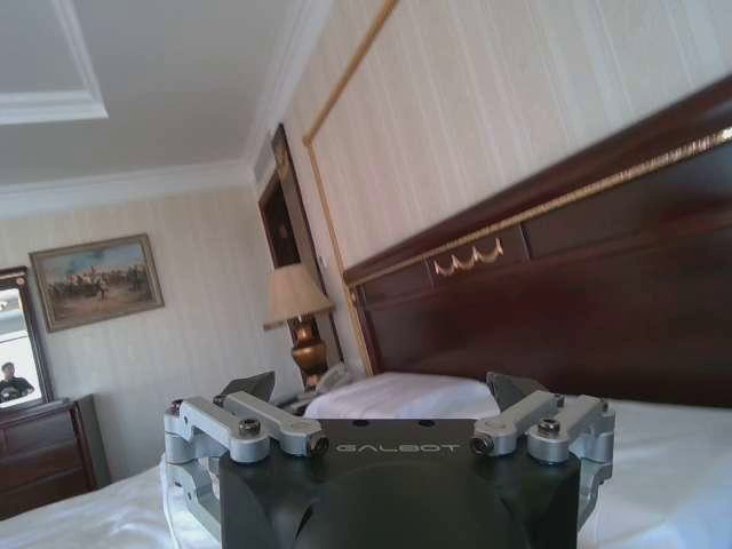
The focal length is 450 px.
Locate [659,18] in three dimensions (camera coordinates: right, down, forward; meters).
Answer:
(0.532, -0.459, 0.786)

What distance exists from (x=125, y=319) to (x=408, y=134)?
280.2cm

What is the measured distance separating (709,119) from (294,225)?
2.515 meters

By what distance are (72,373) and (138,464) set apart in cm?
82.8

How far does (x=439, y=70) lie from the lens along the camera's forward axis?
1.354m

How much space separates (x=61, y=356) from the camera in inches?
126.36

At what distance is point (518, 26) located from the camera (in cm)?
105.8

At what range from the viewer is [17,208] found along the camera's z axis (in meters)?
3.248

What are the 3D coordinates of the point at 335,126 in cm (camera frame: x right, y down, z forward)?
(-11.4, -71.8, 212.2)

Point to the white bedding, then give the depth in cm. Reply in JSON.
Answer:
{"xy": [663, 446], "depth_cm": 64.8}

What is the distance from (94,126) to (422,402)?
2.654 m

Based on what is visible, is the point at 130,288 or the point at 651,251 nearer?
the point at 651,251

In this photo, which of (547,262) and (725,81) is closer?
(725,81)

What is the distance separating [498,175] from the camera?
1.229 metres

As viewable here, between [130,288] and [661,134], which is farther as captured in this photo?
[130,288]

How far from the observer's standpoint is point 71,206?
3377mm

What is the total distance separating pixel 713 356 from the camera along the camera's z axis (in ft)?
2.589

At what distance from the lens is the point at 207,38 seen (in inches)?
87.95
